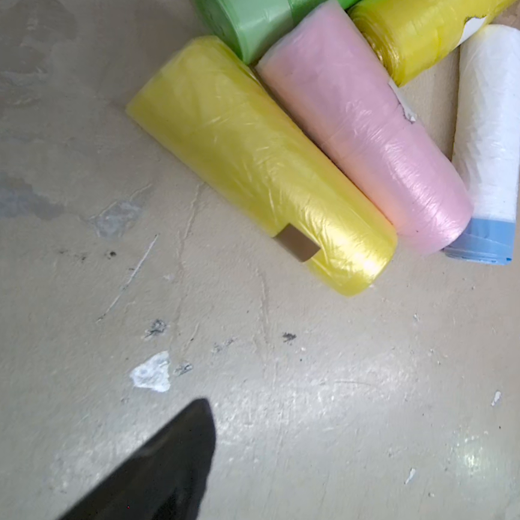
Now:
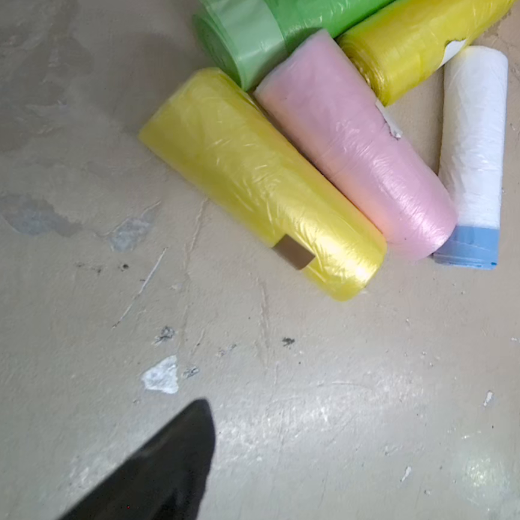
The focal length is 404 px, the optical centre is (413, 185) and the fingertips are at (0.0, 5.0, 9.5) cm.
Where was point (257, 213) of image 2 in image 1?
[258, 200]
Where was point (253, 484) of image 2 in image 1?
[249, 488]
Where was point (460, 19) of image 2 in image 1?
out of view
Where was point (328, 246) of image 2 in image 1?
[335, 237]
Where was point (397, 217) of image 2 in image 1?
[410, 207]
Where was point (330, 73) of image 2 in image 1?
[341, 47]
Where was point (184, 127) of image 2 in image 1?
[177, 102]
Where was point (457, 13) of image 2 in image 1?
out of view
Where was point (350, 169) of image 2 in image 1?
[360, 153]
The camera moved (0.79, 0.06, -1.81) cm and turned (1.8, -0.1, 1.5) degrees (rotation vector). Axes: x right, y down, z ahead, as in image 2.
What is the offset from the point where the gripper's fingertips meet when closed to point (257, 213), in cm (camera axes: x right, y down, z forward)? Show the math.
In image 1: (258, 200)
Lens distortion: small
Corrected for the turn = (258, 200) rotated by (-1.8, 0.1, -1.5) degrees = (259, 217)
Disparity in y = 217 - 213 = 4 px, too small to triangulate
Depth by eye: about 19.7 cm
Right of the camera = (x - centre x) * depth / focal length = (257 - 413) * 19.7 / 404 = -7.6 cm
Down from the camera = (y - centre y) * depth / focal length = (213 - 185) * 19.7 / 404 = 1.4 cm
Offset = (right, down, depth) - fingertips = (-7.6, 1.4, 19.7) - (0.0, 5.0, 9.5) = (-7.6, -3.6, 10.2) cm
If I closed now, would that point be between the fingertips? no
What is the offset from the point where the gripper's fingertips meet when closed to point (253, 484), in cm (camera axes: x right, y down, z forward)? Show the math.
In image 1: (249, 488)
Lens distortion: small
Corrected for the turn = (249, 488) rotated by (-1.8, 0.1, -1.5) degrees = (254, 512)
Disparity in y = 512 - 484 = 28 px
Pixels from centre = 512 - 185 = 327 px
Depth = (focal length * move down - pixels from centre * move ahead) / disparity = (404 * 0.06 - 327 * (-1.81)) / 28 = (24.24 - (-591.87)) / 28 = 616.11 / 28 = 22.0 cm
Right of the camera: about -8.7 cm
Down from the camera: about 15.3 cm
Offset = (right, down, depth) - fingertips = (-8.7, 15.3, 22.0) - (0.0, 5.0, 9.5) = (-8.7, 10.3, 12.5) cm
If I closed now, would that point be between the fingertips? no
